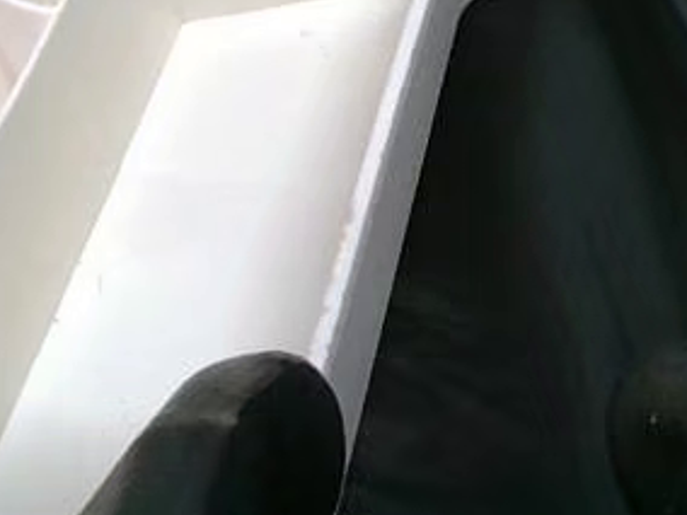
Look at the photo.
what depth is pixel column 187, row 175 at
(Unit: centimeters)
18.7 centimeters
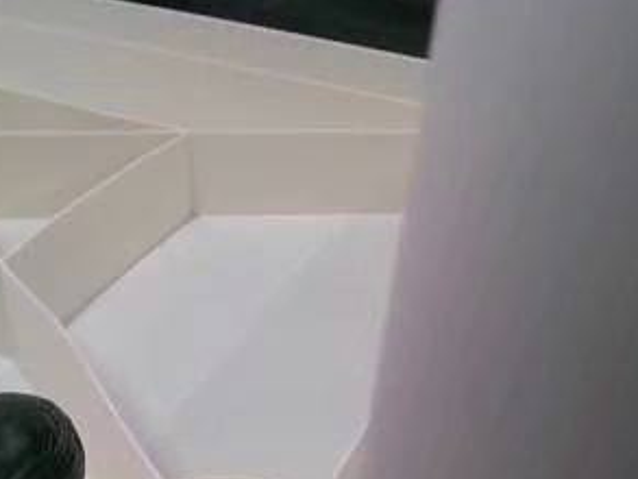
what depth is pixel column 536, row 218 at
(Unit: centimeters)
5.1 centimeters
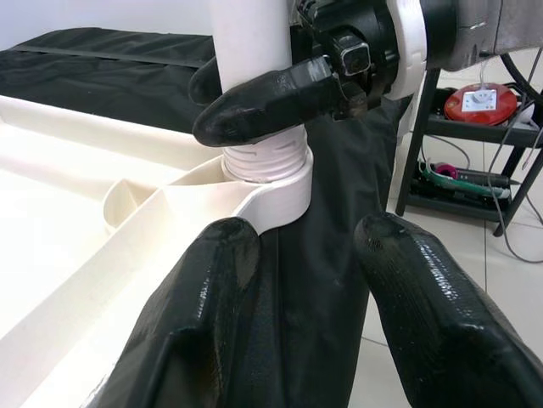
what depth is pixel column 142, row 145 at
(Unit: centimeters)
23.4 centimeters
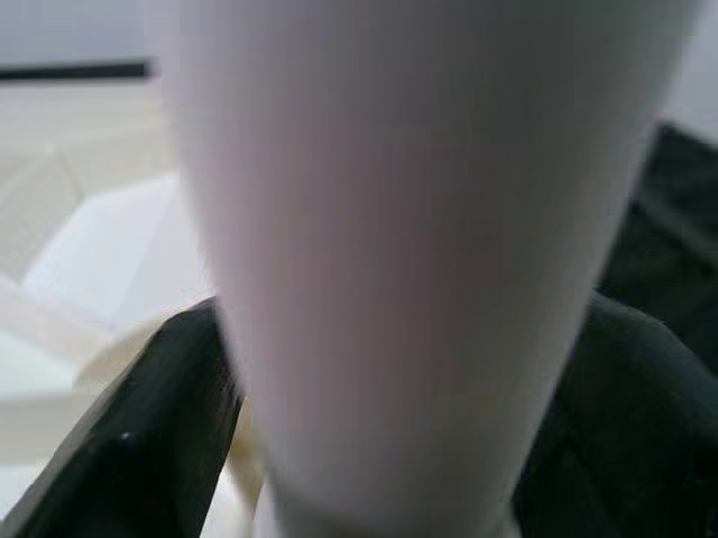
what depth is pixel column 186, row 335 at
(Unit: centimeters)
6.7 centimeters
